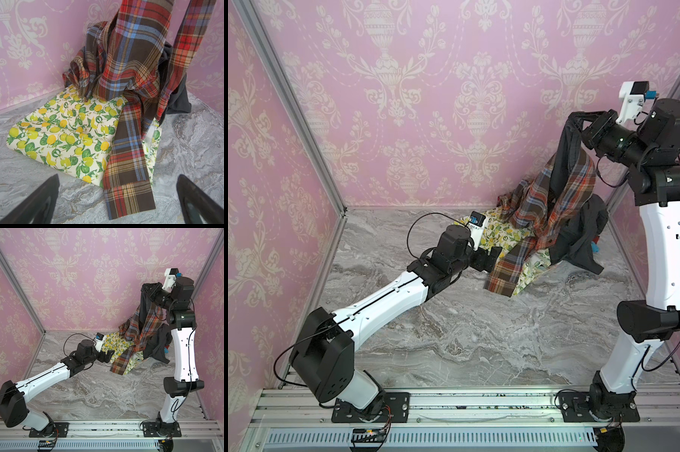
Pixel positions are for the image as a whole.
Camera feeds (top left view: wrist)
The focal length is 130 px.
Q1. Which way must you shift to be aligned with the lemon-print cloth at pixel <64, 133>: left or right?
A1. left

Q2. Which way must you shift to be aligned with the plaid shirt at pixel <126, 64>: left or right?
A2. right

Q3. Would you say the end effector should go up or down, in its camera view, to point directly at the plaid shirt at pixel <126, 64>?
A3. up

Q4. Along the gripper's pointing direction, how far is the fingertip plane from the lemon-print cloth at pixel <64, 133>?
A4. 20.3 cm

